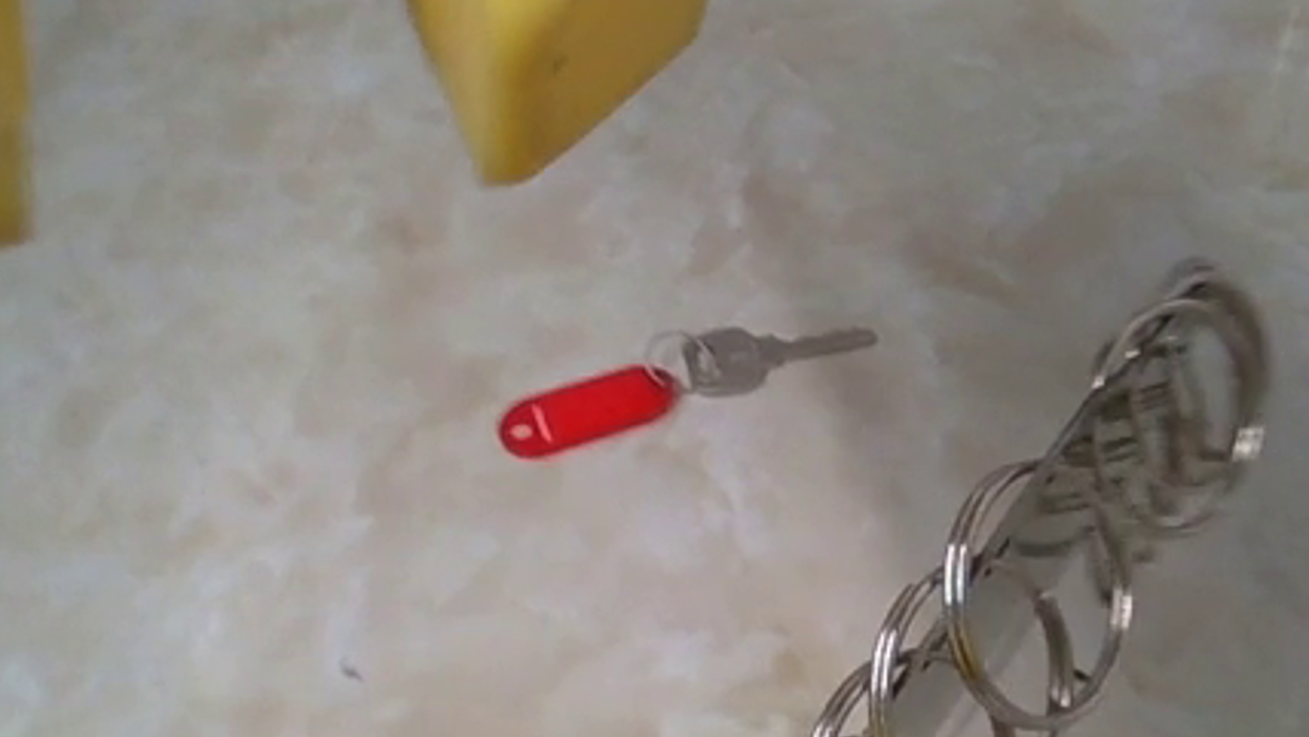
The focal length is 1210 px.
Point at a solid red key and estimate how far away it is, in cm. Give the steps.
Pixel: (588, 411)
Endpoints: (500, 439), (674, 381)
Apparent size = sqrt((674 - 500)**2 + (439 - 381)**2) = 183 px
Actual size ~ 4.9 cm
Distance from the camera = focal length * actual size / apparent size = 1210 * 4.9 / 183 = 32.4 cm
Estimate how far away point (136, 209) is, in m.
0.41
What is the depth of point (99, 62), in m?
0.47
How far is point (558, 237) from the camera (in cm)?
37.9
